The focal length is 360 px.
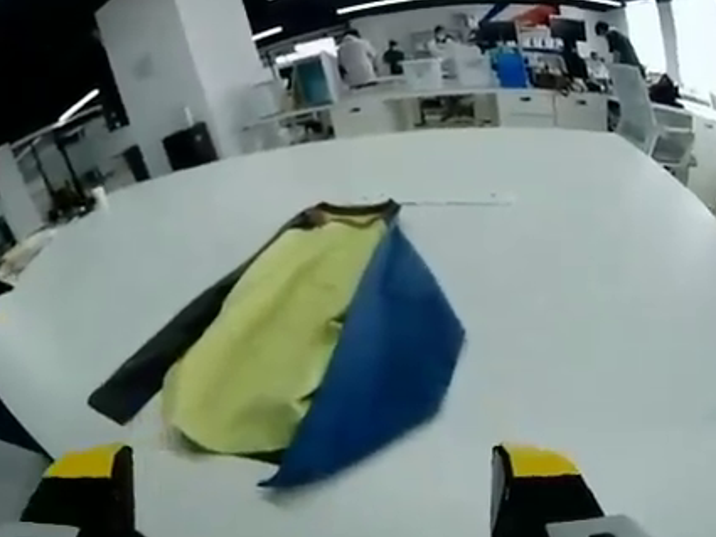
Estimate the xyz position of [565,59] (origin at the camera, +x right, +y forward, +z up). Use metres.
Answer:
(2.530, 3.171, 2.482)

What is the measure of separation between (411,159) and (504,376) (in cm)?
64.6

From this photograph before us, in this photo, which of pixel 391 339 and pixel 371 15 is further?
pixel 371 15

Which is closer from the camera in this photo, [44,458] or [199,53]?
[44,458]

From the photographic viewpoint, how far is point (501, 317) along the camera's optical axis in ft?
1.08

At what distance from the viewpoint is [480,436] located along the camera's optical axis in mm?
228

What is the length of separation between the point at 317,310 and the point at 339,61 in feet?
13.97

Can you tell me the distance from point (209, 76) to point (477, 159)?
266.8 cm

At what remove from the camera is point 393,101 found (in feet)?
7.85

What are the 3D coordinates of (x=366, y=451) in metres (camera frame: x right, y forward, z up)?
(0.009, 0.234, -0.132)

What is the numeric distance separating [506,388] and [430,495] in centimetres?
10.8

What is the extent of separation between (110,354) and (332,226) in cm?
37.1

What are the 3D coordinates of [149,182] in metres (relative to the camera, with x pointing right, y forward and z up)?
(-0.960, 1.435, 0.424)

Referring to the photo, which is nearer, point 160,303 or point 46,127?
point 160,303

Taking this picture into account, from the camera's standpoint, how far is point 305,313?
385 millimetres

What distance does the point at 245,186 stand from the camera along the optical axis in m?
0.91

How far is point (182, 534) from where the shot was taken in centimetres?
18.3

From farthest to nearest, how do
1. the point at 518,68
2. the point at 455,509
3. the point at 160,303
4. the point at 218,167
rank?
the point at 518,68
the point at 218,167
the point at 160,303
the point at 455,509

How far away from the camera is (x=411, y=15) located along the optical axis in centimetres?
494.3

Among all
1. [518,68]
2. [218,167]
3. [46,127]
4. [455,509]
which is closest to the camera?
[455,509]

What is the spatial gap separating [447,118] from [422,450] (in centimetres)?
486.9

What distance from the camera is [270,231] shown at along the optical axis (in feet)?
2.00

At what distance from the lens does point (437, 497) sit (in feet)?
0.64
